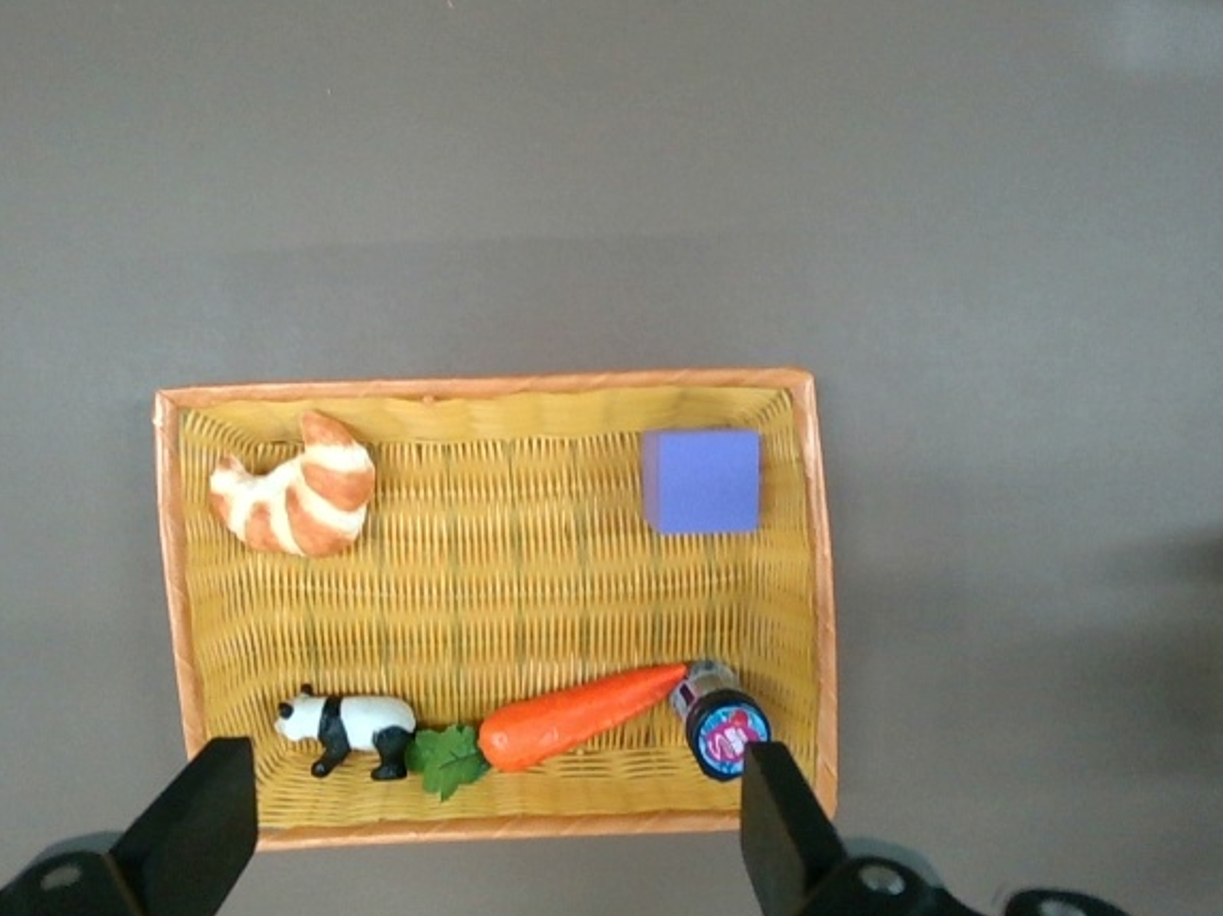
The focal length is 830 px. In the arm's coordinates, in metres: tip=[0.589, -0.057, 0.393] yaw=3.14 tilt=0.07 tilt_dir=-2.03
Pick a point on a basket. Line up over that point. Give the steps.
Basket: pixel (508, 574)
Spot straight below the gripper: (517, 558)
Offset right in the image ≈ -0.006 m
Offset up in the image ≈ -0.010 m
Image right, in the arm's axes = (cos(yaw), sin(yaw)) = (cos(3.14), sin(3.14)) = (-1.000, 0.002)
Image up, in the arm's axes = (-sin(yaw), cos(yaw)) = (-0.002, -1.000)
Move = offset right · image right + offset up · image up = -0.006 · (-1.000, 0.002) + (-0.010) · (-0.002, -1.000) = (0.006, 0.010) m
Goal = tip + move = (0.589, -0.057) + (0.006, 0.010) = (0.595, -0.047) m
Distance to move = √(0.006² + 0.010²) = 0.012 m
Lined up before the move (within 0.02 m)? 0.012 < 0.02, so yes
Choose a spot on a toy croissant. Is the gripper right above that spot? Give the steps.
Toy croissant: pixel (299, 510)
Spot straight below the gripper: (517, 558)
Offset right in the image ≈ -0.131 m
Offset up in the image ≈ 0.039 m
Image right, in the arm's axes = (cos(yaw), sin(yaw)) = (cos(3.14), sin(3.14)) = (-1.000, 0.002)
Image up, in the arm's axes = (-sin(yaw), cos(yaw)) = (-0.002, -1.000)
Move = offset right · image right + offset up · image up = -0.131 · (-1.000, 0.002) + 0.039 · (-0.002, -1.000) = (0.131, -0.039) m
Goal = tip + move = (0.589, -0.057) + (0.131, -0.039) = (0.720, -0.096) m
Distance to move = √(0.131² + (-0.039)²) = 0.137 m
Lined up (within 0.02 m)? 0.137 ≥ 0.02, so no
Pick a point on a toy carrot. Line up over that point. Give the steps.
Toy carrot: pixel (535, 729)
Spot straight below the gripper: (517, 558)
Offset right in the image ≈ 0.010 m
Offset up in the image ≈ -0.108 m
Image right, in the arm's axes = (cos(yaw), sin(yaw)) = (cos(3.14), sin(3.14)) = (-1.000, 0.002)
Image up, in the arm's axes = (-sin(yaw), cos(yaw)) = (-0.002, -1.000)
Move = offset right · image right + offset up · image up = 0.010 · (-1.000, 0.002) + (-0.108) · (-0.002, -1.000) = (-0.010, 0.108) m
Goal = tip + move = (0.589, -0.057) + (-0.010, 0.108) = (0.579, 0.051) m
Distance to move = √((-0.010)² + 0.108²) = 0.108 m
Lined up before the move (within 0.02 m)? 0.108 ≥ 0.02, so no
